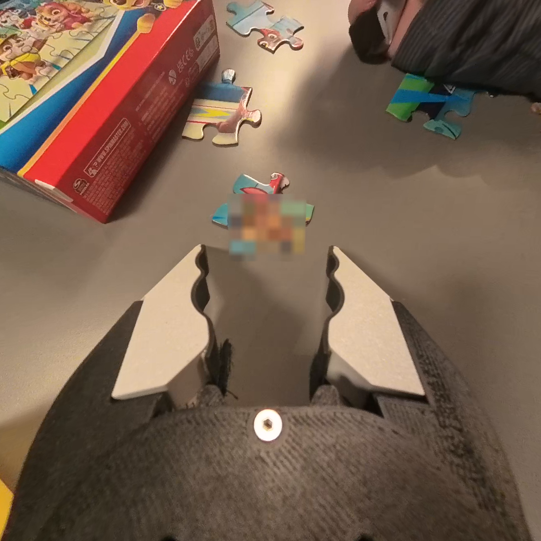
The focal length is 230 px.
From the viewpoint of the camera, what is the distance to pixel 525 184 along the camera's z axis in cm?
16.9

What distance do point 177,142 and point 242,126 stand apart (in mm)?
52

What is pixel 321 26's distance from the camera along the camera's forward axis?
212mm

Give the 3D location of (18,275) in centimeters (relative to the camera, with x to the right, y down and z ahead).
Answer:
(-16.0, 0.3, 14.5)

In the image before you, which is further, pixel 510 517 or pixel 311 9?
pixel 311 9

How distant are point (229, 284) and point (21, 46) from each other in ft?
0.649

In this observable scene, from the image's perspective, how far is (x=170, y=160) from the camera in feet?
0.558

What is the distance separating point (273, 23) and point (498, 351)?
0.319 meters

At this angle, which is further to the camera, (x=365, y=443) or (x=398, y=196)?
(x=398, y=196)

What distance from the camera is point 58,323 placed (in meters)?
0.137

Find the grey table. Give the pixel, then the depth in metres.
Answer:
[380, 234], 0.157 metres

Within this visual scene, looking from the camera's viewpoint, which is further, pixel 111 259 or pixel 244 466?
pixel 111 259

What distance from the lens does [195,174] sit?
0.549ft

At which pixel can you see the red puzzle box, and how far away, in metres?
(117, 117), 0.135 metres

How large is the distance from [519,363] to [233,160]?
8.96 inches

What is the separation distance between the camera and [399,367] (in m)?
0.066

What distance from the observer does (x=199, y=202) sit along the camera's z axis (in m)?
0.161

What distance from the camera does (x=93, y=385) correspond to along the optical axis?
0.061 metres

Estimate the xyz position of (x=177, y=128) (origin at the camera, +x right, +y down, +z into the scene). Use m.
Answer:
(-0.073, -0.111, 0.178)
